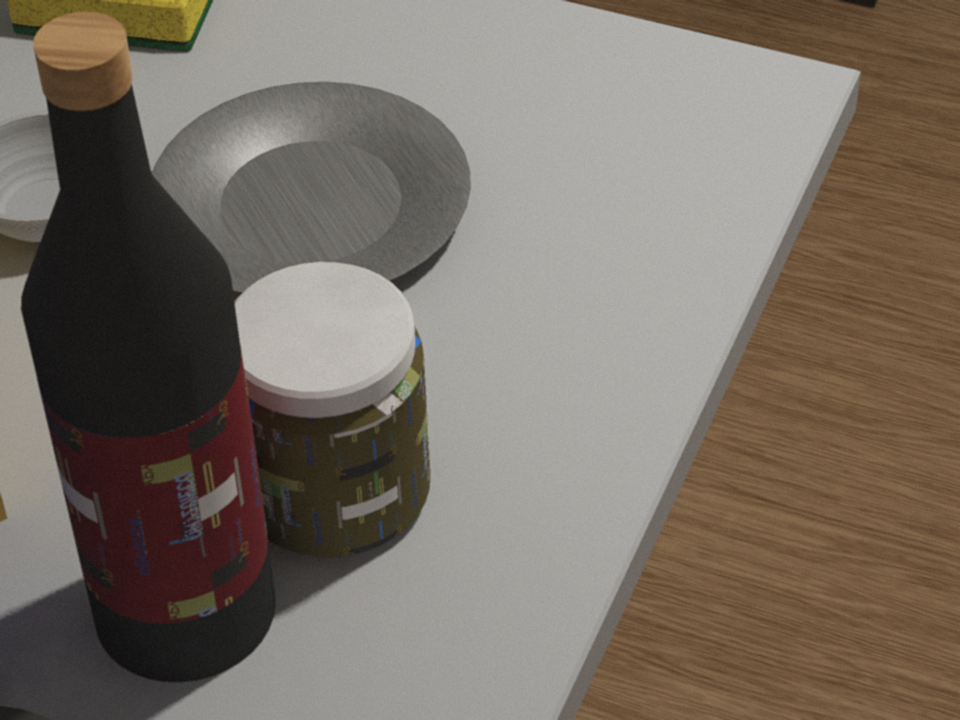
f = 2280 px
Depth to point 369,151, please.
[A] 2.141 m [B] 3.992 m [C] 7.444 m [D] 1.148 m
D

If I'm looking through this camera, how far away is the jar near 335,407?
[A] 1.583 m [B] 0.904 m
B

Estimate the camera's range to the bottle near 142,382.
[A] 0.802 m [B] 1.506 m
A

